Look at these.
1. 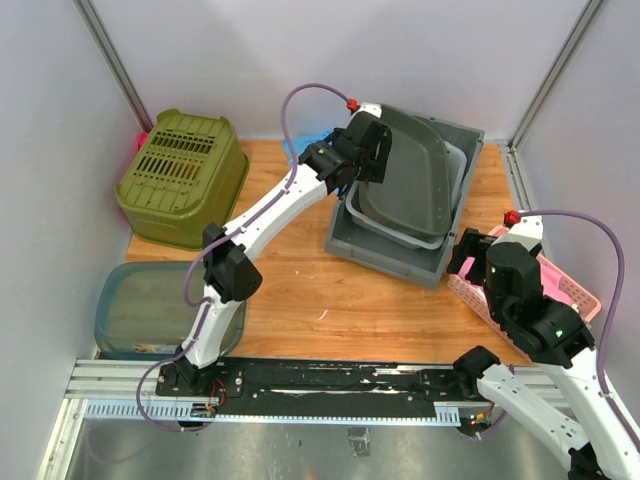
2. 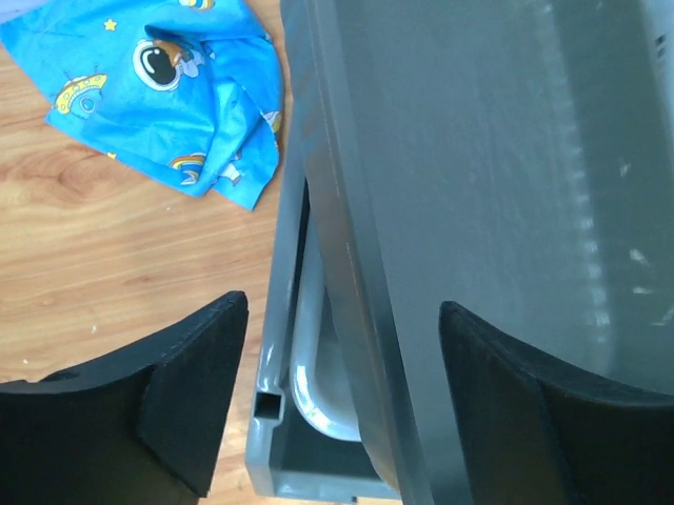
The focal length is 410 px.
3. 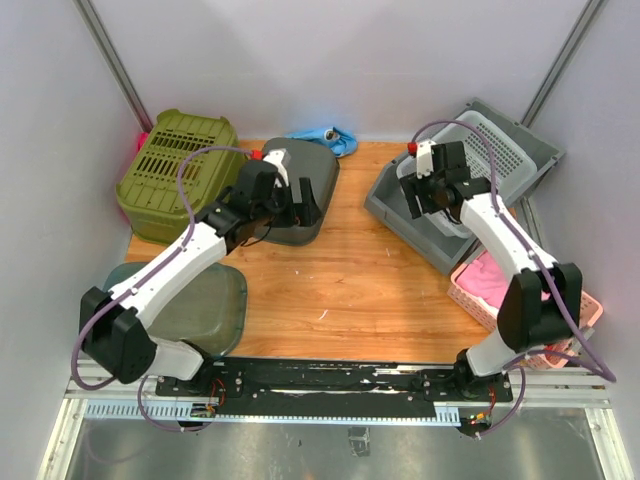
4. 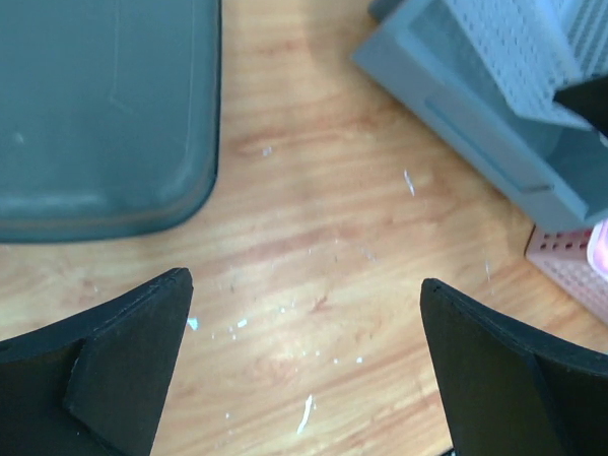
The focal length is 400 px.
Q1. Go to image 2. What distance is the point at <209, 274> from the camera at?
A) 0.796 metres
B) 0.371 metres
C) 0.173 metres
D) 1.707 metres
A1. B) 0.371 metres

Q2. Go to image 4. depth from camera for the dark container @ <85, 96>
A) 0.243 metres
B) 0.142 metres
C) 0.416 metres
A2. A) 0.243 metres

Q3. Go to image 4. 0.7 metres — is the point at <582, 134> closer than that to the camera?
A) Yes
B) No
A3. A) Yes

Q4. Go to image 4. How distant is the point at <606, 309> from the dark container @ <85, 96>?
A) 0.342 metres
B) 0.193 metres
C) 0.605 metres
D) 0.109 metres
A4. C) 0.605 metres

